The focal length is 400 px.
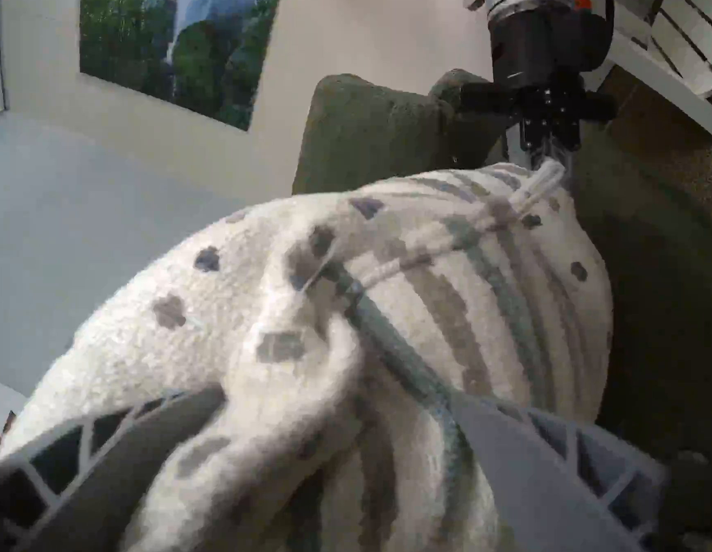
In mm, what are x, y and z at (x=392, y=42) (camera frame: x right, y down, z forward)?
(133, -812, 1352)

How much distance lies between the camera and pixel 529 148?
332 mm

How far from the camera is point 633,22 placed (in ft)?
3.079

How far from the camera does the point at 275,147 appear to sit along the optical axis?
1670 mm

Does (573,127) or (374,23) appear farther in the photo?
(374,23)

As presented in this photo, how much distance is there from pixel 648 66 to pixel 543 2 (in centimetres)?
60.5

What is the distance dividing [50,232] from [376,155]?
4.479 ft

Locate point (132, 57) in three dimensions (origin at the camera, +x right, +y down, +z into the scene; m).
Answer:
(-0.892, -0.893, 1.459)

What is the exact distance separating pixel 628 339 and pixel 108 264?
4.922ft

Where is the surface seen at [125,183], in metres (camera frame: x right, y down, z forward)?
(-0.995, -0.407, 1.621)

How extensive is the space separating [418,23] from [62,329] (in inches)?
59.74

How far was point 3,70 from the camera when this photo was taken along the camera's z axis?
151.5 cm

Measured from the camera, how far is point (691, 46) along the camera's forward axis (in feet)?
2.498

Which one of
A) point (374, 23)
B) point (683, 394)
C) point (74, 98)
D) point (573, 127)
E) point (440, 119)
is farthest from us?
point (74, 98)

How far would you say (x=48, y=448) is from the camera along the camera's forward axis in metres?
0.065

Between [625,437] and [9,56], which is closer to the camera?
[625,437]

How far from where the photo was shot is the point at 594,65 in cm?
27.6

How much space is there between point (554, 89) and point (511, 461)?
314mm

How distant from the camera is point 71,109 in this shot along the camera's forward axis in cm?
162.6

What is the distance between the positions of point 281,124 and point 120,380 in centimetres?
165.8

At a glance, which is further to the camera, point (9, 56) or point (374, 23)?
point (9, 56)

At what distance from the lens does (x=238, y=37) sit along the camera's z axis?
1389 millimetres

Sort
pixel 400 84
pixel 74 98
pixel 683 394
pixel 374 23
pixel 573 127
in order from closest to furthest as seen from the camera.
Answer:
pixel 683 394 < pixel 573 127 < pixel 374 23 < pixel 400 84 < pixel 74 98
